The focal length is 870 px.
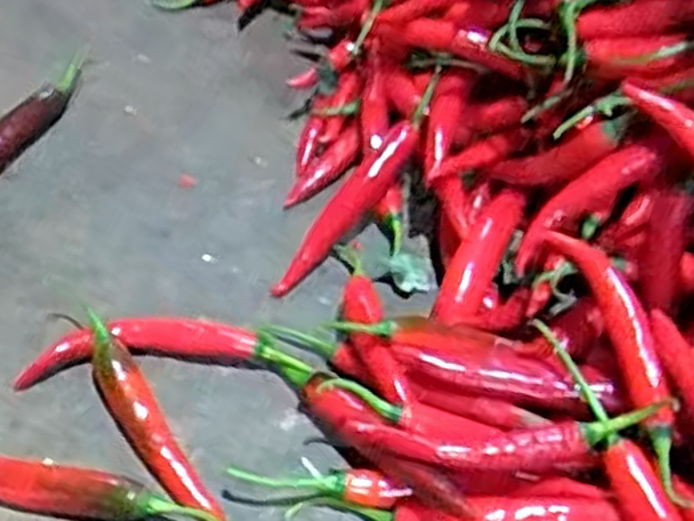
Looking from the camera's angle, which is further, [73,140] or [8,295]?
[73,140]

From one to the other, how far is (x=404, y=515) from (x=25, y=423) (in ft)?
0.631

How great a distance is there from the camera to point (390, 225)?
50.3 centimetres

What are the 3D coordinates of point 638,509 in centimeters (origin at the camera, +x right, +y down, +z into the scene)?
(12.5, 10.7, 37.6)

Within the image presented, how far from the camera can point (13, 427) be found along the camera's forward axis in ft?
1.426

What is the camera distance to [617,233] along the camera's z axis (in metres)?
0.430

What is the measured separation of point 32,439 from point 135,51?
11.55 inches

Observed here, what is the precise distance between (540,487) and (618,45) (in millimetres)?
219

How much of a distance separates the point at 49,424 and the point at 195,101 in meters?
0.242

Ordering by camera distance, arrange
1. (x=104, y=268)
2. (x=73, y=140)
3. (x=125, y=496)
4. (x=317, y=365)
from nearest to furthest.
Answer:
(x=125, y=496) < (x=317, y=365) < (x=104, y=268) < (x=73, y=140)

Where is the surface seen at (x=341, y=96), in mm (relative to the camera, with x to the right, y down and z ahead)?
(-3, -103, 549)

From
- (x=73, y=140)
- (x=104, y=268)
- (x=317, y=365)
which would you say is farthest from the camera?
(x=73, y=140)

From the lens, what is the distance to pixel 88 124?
56.2cm

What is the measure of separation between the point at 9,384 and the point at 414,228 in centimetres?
24.1

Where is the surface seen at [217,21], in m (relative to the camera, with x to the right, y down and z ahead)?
(-0.093, -0.172, 0.628)

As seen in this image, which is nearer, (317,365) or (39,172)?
(317,365)

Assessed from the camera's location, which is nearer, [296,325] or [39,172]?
[296,325]

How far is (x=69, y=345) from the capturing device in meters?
0.447

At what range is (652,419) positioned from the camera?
382 millimetres

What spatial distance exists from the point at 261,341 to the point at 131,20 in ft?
0.982

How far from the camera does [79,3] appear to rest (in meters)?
0.639

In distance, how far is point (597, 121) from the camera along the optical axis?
43.3 centimetres

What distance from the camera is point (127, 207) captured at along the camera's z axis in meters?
0.523
